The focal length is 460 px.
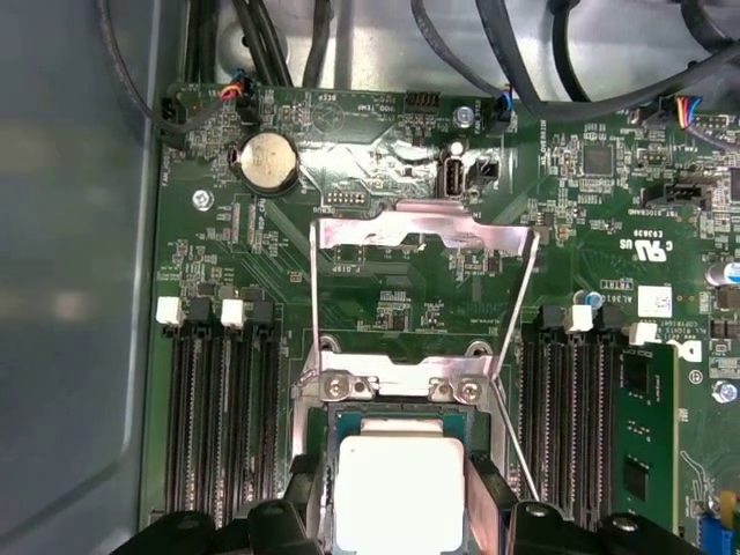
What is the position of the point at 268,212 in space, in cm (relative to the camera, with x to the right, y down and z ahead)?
(-3.6, -2.5, 16.7)

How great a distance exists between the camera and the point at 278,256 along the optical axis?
166 millimetres

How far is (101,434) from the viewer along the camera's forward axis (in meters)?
0.14

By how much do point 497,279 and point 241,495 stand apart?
119 millimetres

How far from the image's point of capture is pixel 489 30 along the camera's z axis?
0.12 metres

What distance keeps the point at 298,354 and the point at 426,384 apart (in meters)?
0.05

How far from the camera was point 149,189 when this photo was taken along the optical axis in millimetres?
162

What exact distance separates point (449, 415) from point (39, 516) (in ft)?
0.39

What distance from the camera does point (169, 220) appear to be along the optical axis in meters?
0.17

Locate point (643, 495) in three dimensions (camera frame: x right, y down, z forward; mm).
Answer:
(88, 68, 145)

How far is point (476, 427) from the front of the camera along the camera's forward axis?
0.530 feet

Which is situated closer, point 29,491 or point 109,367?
point 29,491

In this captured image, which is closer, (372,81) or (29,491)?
(29,491)

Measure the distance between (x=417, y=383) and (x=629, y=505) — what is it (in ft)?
0.27

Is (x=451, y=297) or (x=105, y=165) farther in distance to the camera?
(x=451, y=297)

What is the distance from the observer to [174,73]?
0.573ft

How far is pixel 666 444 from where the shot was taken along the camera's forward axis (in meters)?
0.14

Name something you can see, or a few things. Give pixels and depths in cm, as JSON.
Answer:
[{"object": "cpu", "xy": [400, 479], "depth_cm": 14.7}, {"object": "green board", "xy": [383, 289], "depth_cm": 16.7}, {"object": "cover", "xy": [422, 228], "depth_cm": 16.5}]
